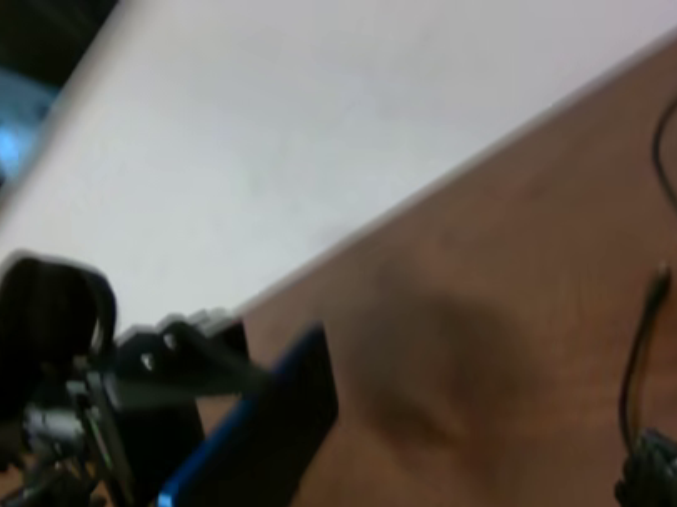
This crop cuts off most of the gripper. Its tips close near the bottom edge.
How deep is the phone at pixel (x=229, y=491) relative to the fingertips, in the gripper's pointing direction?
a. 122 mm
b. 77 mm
a.
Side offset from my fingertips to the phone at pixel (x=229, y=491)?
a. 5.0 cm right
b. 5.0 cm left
b.
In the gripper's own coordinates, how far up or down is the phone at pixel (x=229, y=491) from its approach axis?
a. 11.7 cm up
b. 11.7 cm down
b.
